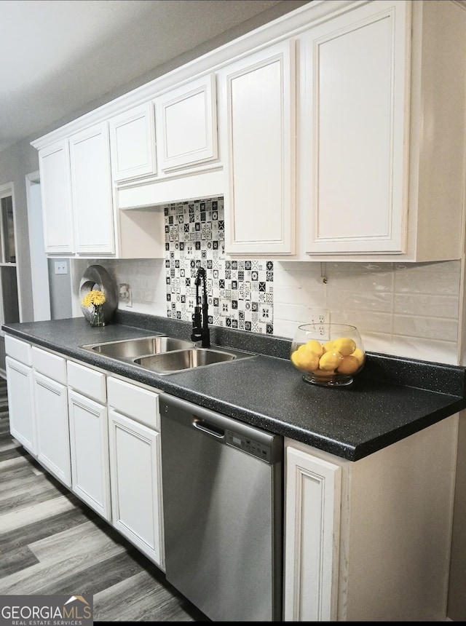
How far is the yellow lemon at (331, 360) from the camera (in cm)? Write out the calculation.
Opposite edges: (319, 360), (341, 360)
Real size ≈ 7.5 cm
Size in the image = 341 - 319 = 22 px
Focal length ≈ 510 px
Distance = focal length × real size / size in the image = 510 × 7.5 / 22 = 173.9 cm
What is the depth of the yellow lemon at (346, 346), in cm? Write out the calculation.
Opposite edges: (333, 346), (356, 346)
Real size ≈ 7.8 cm
Size in the image = 356 - 333 = 23 px
Distance = focal length × real size / size in the image = 510 × 7.8 / 23 = 173.0 cm
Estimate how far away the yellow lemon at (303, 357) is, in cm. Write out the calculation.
Opposite edges: (290, 358), (319, 358)
Real size ≈ 9.8 cm
Size in the image = 319 - 290 = 29 px
Distance = focal length × real size / size in the image = 510 × 9.8 / 29 = 172.3 cm
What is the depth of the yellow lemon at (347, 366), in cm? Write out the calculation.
Opposite edges: (338, 365), (360, 365)
Real size ≈ 7.2 cm
Size in the image = 360 - 338 = 22 px
Distance = focal length × real size / size in the image = 510 × 7.2 / 22 = 166.9 cm
